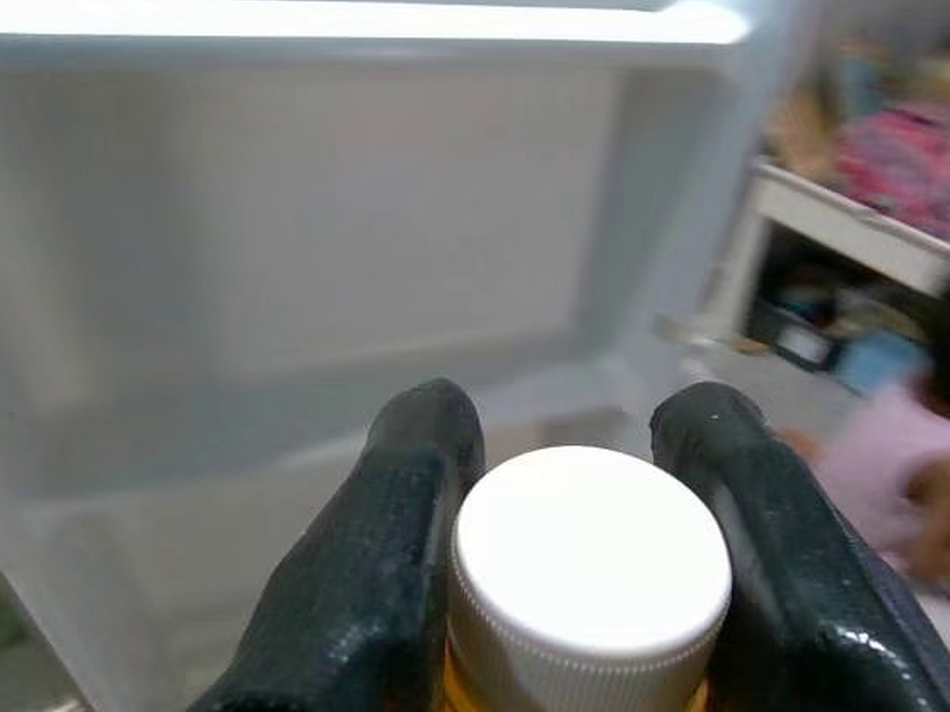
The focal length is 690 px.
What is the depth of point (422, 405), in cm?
8.9
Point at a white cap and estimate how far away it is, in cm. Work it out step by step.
Pixel: (590, 589)
Edge pixels: (452, 556), (712, 645)
Size in pixels = √((712 − 452)² + (645 − 556)²) = 275 px
Physical size ≈ 2.6 cm
Depth = focal length × physical size ÷ size in pixels = 690 × 2.6 ÷ 275 = 6.5 cm
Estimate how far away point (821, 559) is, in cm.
6.1
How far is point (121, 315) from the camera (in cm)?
33.6
